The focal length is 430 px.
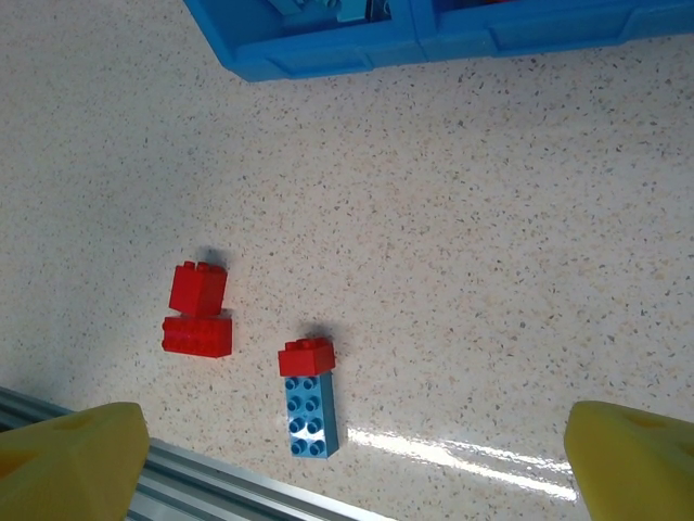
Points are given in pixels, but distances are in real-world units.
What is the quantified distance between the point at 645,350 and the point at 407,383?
150 mm

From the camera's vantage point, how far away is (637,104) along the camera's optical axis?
0.25 m

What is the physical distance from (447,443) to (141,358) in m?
0.31

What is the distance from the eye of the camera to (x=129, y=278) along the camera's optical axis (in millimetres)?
437

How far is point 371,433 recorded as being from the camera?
1.047ft

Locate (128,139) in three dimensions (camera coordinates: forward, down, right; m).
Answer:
(0.443, -0.132, -0.232)

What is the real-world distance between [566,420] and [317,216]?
8.92 inches

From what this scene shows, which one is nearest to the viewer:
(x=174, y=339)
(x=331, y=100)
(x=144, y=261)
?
(x=331, y=100)

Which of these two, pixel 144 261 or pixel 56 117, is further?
pixel 56 117

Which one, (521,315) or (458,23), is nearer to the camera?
(458,23)

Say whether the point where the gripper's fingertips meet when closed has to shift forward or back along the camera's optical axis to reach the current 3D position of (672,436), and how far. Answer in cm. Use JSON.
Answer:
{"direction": "back", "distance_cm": 2.1}

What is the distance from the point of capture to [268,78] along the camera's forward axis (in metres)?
0.34

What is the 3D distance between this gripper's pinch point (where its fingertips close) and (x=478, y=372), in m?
0.22

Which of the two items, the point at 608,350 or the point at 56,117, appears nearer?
the point at 608,350

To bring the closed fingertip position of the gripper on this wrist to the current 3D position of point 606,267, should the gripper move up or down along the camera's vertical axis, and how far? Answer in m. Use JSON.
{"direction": "up", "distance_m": 0.033}

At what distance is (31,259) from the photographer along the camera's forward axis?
0.51 m

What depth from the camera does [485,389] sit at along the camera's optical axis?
11.23 inches

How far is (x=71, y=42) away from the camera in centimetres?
49.1

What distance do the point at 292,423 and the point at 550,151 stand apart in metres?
0.26

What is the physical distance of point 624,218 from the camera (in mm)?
254

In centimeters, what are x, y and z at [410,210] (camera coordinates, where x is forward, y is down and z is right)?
(31.1, -4.0, 4.5)

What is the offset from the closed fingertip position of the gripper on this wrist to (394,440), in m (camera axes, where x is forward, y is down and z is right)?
(0.218, 0.094, 0.032)

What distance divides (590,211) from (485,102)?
100mm

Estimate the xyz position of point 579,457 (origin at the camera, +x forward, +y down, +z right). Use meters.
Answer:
(0.089, 0.041, 0.049)

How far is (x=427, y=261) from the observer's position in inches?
12.00

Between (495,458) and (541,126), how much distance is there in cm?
22.1

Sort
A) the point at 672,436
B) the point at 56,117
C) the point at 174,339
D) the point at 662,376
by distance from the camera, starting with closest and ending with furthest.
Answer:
1. the point at 672,436
2. the point at 662,376
3. the point at 174,339
4. the point at 56,117
